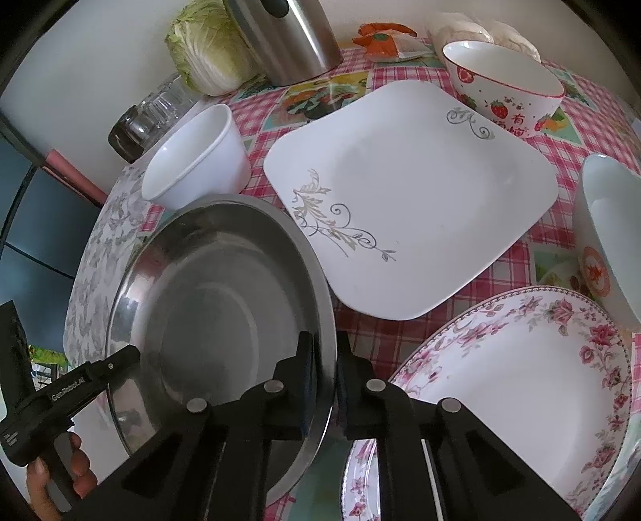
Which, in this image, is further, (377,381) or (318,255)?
(318,255)

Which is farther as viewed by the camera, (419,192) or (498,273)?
(419,192)

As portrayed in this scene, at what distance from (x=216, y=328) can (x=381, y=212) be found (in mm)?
140

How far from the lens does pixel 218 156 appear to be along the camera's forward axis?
16.3 centimetres

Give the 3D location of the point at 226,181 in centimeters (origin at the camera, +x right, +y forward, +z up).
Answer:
(-7.9, 18.9, 8.0)

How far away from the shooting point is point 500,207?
11.4cm

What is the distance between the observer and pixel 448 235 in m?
0.128

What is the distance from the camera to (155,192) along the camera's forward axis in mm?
180

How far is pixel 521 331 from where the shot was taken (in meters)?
0.093

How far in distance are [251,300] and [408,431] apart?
0.132 m

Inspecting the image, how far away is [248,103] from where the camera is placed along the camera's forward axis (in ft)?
0.940

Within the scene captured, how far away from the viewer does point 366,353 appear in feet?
0.424

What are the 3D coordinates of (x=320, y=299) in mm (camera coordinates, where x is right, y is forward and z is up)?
(1, 113, -11)

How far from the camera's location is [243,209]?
0.158 meters

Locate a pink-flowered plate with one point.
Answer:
(521, 380)

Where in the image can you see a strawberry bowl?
[504, 88]

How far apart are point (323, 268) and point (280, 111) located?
230 mm

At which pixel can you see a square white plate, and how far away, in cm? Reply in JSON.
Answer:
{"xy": [412, 192], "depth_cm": 14.6}

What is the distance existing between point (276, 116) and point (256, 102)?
0.267ft

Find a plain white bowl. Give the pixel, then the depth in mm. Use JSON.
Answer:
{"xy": [196, 160], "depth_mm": 151}

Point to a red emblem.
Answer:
[595, 271]

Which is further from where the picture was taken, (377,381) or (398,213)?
(398,213)
